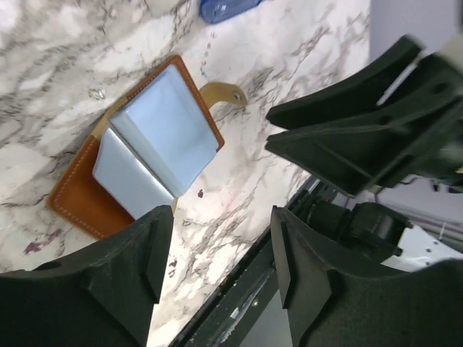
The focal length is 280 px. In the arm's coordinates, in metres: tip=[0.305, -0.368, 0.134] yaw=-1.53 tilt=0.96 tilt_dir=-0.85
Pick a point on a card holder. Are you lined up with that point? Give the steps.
Card holder: pixel (77, 198)
Going straight down, the gripper lands at: (131, 175)
Gap right in the picture: about -0.043 m
Gap up in the picture: about 0.000 m
Picture right, in the arm's axes = (cos(yaw), sin(yaw)) = (cos(-1.53), sin(-1.53)) = (0.041, -0.999)
Picture up, in the arm's axes = (-sin(yaw), cos(yaw)) = (0.999, 0.041)
Move = gap right * picture right + gap up * picture up = -0.043 * (0.041, -0.999) + 0.000 * (0.999, 0.041) = (-0.002, 0.043) m
New position = tip + move = (0.305, -0.368) + (-0.002, 0.043) = (0.303, -0.325) m
Length of the move = sqrt((-0.002)^2 + 0.043^2) = 0.043 m
Lined up (within 0.02 m)? 0.043 >= 0.02, so no
